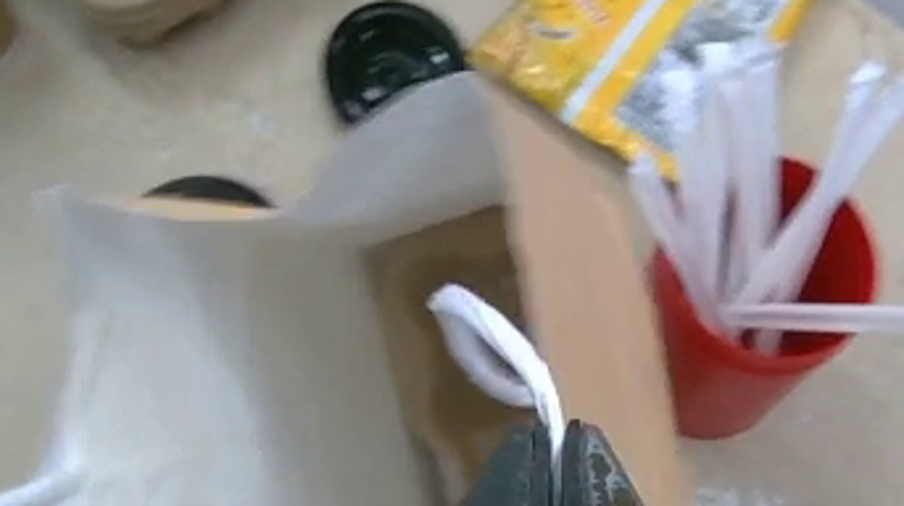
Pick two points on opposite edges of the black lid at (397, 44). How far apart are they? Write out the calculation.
True size ≈ 8.2 cm
Edges: (327, 80), (445, 21)
Apparent size = √((445 - 327)² + (80 - 21)²) = 132 px
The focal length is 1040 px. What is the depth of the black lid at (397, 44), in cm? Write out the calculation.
Depth = focal length · true size / apparent size = 1040 · 8.2 / 132 = 64.6 cm
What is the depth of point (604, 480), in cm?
11.6
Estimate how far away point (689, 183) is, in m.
0.486
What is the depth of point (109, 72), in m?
0.651
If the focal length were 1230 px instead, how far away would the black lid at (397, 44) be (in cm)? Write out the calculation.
Depth = focal length · true size / apparent size = 1230 · 8.2 / 132 = 76.4 cm
